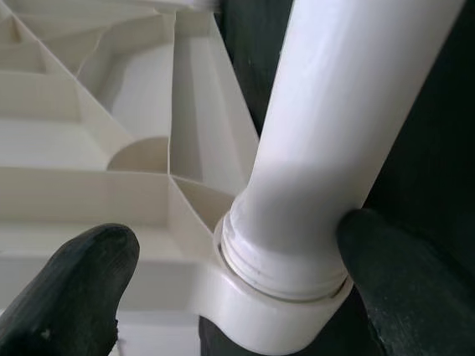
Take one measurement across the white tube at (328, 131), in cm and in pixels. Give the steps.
Real size ≈ 3.4 cm
Edges: (269, 106), (385, 156)
Size in the image = √((385 - 269)² + (156 - 106)²) = 126 px
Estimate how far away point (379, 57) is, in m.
0.076
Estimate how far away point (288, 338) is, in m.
0.123
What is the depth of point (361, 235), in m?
0.086
